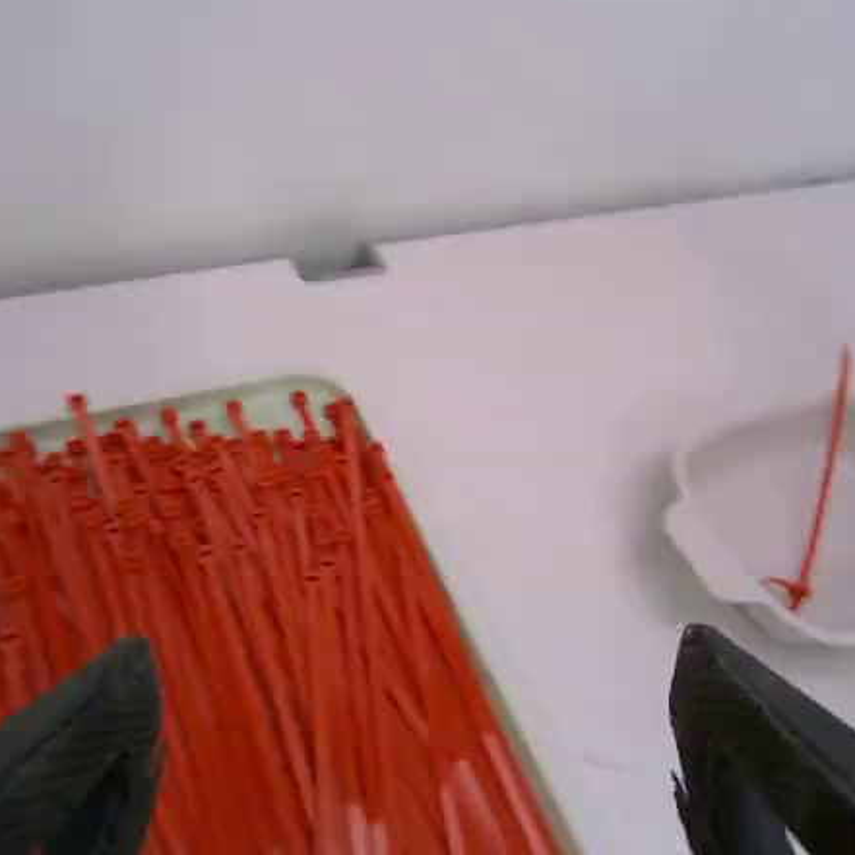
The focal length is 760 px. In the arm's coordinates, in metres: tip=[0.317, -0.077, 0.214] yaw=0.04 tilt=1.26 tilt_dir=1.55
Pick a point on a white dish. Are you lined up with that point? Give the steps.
White dish: at (708, 541)
Where the gripper would land if lowered vertically: below the picture
Error right in the picture ≈ 0.184 m
Error up in the picture ≈ 0.178 m
Picture right, in the arm's axes = (cos(yaw), sin(yaw)) = (cos(0.04), sin(0.04)) = (0.999, 0.040)
Picture up, in the arm's axes = (-sin(yaw), cos(yaw)) = (-0.040, 0.999)
Move = error right * picture right + error up * picture up = 0.184 * (0.999, 0.040) + 0.178 * (-0.040, 0.999) = (0.177, 0.185) m
New position = tip + move = (0.317, -0.077) + (0.177, 0.185) = (0.494, 0.108) m
Length of the move = sqrt(0.177^2 + 0.185^2) = 0.256 m
Lined up (within 0.02 m)? 0.256 >= 0.02, so no
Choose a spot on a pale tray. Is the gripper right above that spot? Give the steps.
Pale tray: at (285, 394)
Where the gripper would land if lowered vertically: below the picture
Error right in the picture ≈ -0.040 m
Error up in the picture ≈ 0.281 m
Picture right, in the arm's axes = (cos(yaw), sin(yaw)) = (cos(0.04), sin(0.04)) = (0.999, 0.040)
Picture up, in the arm's axes = (-sin(yaw), cos(yaw)) = (-0.040, 0.999)
Move = error right * picture right + error up * picture up = -0.040 * (0.999, 0.040) + 0.281 * (-0.040, 0.999) = (-0.051, 0.279) m
New position = tip + move = (0.317, -0.077) + (-0.051, 0.279) = (0.266, 0.202) m
Length of the move = sqrt((-0.051)^2 + 0.279^2) = 0.284 m
Lined up (within 0.02 m)? 0.284 >= 0.02, so no
